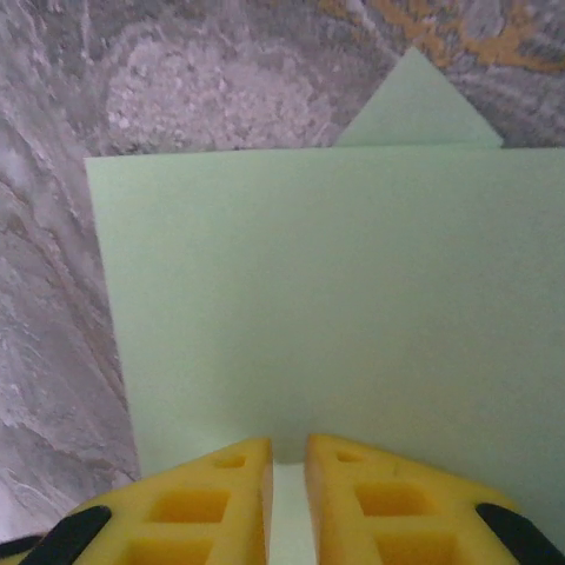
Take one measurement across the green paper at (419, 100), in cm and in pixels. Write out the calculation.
Actual size ~ 1.2 cm
Edges: (419, 51), (419, 144)
Size in pixels = 144 - 51 = 93 px
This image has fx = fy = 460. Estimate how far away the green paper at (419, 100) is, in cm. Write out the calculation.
Depth = focal length * actual size / size in pixels = 460 * 1.2 / 93 = 5.9 cm
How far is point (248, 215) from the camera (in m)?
0.08
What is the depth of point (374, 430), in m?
0.08
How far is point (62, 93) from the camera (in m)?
0.10
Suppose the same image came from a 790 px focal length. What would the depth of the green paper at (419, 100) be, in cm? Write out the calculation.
Depth = focal length * actual size / size in pixels = 790 * 1.2 / 93 = 10.2 cm
